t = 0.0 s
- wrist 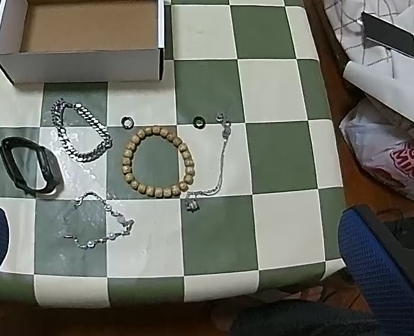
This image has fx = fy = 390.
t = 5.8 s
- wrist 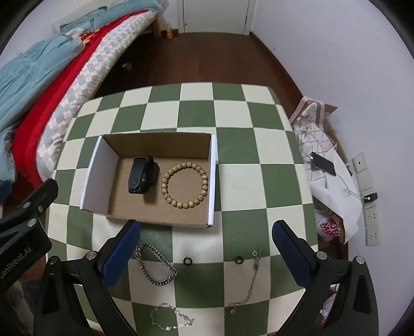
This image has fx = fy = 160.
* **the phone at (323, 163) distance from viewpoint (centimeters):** 56.5
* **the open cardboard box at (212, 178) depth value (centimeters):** 19.0
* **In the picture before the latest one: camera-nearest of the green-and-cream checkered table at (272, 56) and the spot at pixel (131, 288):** spot at pixel (131, 288)
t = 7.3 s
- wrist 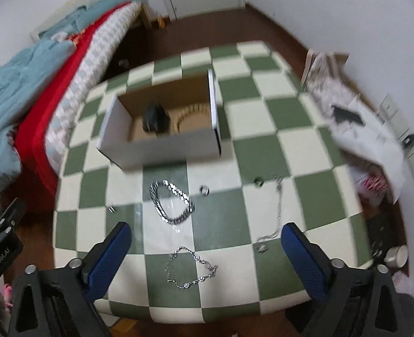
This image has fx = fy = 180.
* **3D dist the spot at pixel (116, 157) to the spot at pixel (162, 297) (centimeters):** 22.5
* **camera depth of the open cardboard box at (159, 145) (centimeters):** 25.0
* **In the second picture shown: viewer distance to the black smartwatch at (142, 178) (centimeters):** 21.1
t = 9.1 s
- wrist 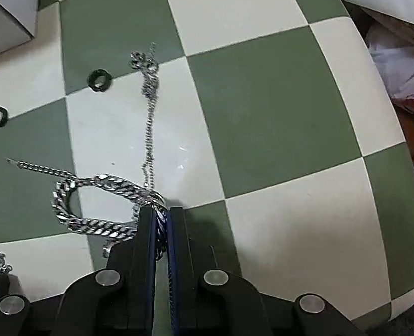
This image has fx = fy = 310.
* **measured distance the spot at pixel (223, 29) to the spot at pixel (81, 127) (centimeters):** 10.1
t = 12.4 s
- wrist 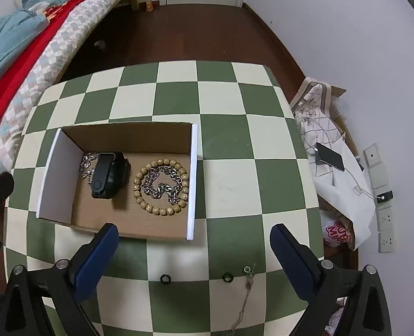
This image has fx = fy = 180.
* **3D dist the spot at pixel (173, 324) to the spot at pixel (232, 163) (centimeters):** 24.1
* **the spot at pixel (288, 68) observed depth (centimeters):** 109.4
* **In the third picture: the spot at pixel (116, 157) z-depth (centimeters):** 27.2
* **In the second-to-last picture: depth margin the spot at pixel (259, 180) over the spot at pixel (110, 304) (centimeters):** 8.5
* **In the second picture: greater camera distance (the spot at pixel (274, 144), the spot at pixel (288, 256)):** spot at pixel (274, 144)
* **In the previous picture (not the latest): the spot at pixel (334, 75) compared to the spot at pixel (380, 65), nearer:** spot at pixel (334, 75)
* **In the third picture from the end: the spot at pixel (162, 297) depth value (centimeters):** 20.9
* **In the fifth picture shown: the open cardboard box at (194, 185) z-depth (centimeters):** 16.9
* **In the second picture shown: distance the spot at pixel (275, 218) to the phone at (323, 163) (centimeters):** 53.1
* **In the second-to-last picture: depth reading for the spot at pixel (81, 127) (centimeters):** 16.8
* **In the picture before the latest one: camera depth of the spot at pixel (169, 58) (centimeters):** 16.8
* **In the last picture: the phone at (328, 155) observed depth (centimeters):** 58.0
